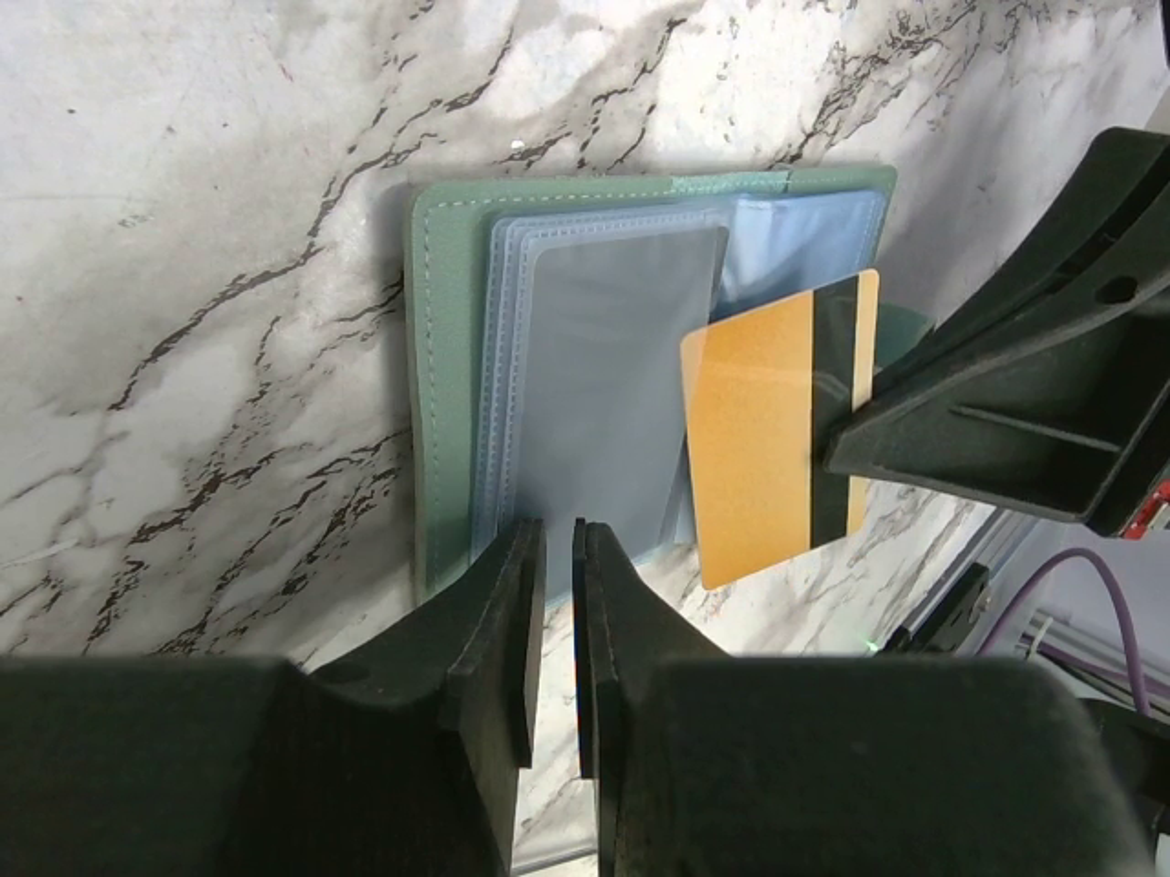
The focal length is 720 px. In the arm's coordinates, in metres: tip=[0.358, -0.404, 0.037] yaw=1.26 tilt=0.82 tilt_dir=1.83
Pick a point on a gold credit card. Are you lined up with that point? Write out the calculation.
Gold credit card: at (759, 439)
Spot straight below the gripper: (538, 524)
Offset right in the image ≈ 0.065 m
Offset up in the image ≈ 0.002 m
Image right, in the arm's axes = (cos(yaw), sin(yaw)) = (cos(1.26), sin(1.26)) = (0.306, 0.952)
Image up, in the arm's axes = (-sin(yaw), cos(yaw)) = (-0.952, 0.306)
Move = offset right · image right + offset up · image up = 0.065 · (0.306, 0.952) + 0.002 · (-0.952, 0.306) = (0.018, 0.062) m
Target = tip + move = (0.358, -0.404) + (0.018, 0.062) = (0.376, -0.342) m
Length of the move = √(0.018² + 0.062²) = 0.065 m
Lined up (within 0.02 m)? 0.065 ≥ 0.02, so no
